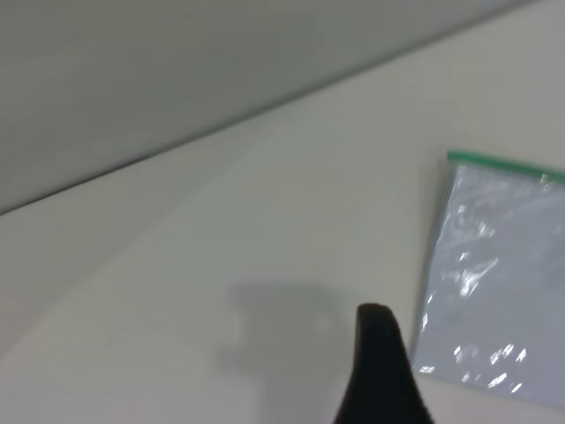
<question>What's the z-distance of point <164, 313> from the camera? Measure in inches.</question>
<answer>about 23.9 in</answer>
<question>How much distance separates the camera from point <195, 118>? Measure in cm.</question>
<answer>about 61.3 cm</answer>
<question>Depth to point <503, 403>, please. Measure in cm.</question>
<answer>about 56.4 cm</answer>
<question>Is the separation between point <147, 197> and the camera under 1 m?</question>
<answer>yes</answer>
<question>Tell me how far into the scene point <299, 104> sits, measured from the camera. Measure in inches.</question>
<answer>about 25.3 in</answer>
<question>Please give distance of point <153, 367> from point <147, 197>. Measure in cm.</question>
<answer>about 19.3 cm</answer>
